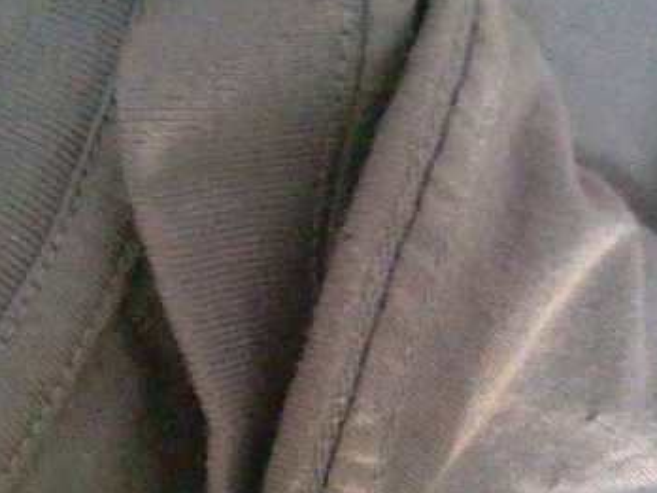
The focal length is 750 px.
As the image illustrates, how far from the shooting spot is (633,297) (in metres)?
0.12

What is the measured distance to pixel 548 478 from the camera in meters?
0.12

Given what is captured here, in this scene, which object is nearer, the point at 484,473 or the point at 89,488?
the point at 89,488

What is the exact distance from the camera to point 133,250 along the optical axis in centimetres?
9.0

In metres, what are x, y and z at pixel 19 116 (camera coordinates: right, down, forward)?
(-0.037, -0.015, 0.089)

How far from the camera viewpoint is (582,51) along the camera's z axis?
0.14m

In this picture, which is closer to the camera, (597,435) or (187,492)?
(187,492)

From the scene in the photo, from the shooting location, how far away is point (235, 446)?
0.269ft

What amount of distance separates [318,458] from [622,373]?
0.07 metres

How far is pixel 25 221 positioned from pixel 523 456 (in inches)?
3.25

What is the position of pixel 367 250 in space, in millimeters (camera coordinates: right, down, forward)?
(4, 1, 80)

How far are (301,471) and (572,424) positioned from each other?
6.1cm

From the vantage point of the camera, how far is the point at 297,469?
3.01 inches

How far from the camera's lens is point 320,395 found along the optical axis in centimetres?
7.7

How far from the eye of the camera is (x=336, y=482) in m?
0.08

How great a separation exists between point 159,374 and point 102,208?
0.02m

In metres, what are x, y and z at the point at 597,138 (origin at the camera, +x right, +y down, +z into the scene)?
(0.049, -0.019, 0.140)

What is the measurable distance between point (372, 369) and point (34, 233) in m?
0.04

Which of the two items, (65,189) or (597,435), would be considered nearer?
(65,189)

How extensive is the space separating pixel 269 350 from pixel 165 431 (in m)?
0.02

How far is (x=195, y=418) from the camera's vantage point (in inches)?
3.84
